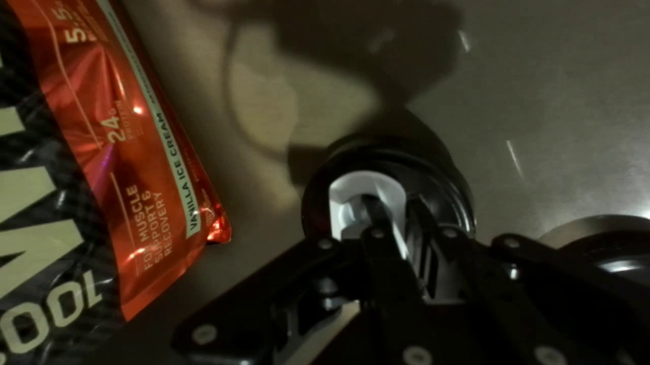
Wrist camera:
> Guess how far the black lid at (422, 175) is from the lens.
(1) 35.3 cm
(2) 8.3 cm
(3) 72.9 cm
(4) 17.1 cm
4
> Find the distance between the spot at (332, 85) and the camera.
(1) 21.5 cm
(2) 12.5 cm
1
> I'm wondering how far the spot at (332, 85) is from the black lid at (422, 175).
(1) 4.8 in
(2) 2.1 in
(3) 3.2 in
3
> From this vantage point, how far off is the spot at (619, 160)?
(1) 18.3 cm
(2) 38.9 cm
1
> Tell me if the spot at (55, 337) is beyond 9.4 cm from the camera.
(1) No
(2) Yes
2
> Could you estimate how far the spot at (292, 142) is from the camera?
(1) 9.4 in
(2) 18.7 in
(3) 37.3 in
1
